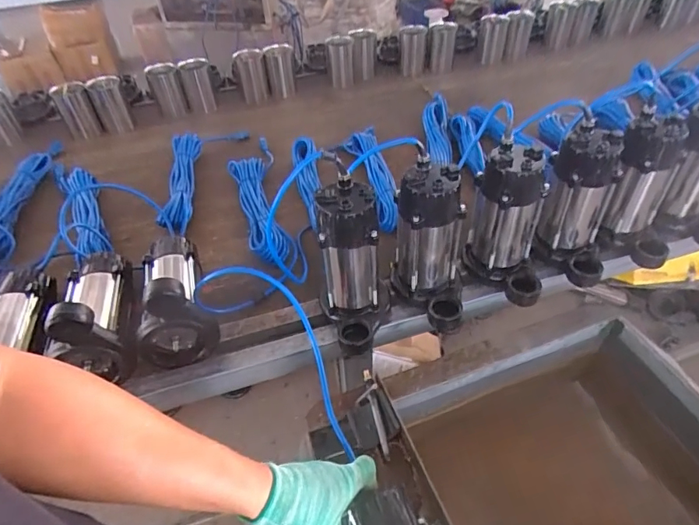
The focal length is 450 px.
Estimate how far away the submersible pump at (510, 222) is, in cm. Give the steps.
Edges: (520, 144), (510, 302)
Actual size ≈ 26.1 cm
Apparent size = √((520 − 510)² + (302 − 144)²) = 158 px
Distance = focal length × actual size ÷ apparent size = 450 × 26.1 ÷ 158 = 74.3 cm
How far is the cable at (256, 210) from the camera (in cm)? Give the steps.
Edges: (245, 158), (274, 262)
Actual size ≈ 23.6 cm
Apparent size = √((274 − 245)² + (262 − 158)²) = 108 px
Distance = focal length × actual size ÷ apparent size = 450 × 23.6 ÷ 108 = 98.3 cm
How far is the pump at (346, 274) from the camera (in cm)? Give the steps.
Edges: (344, 171), (357, 354)
Actual size ≈ 28.3 cm
Apparent size = √((357 − 344)² + (354 − 171)²) = 183 px
Distance = focal length × actual size ÷ apparent size = 450 × 28.3 ÷ 183 = 69.6 cm
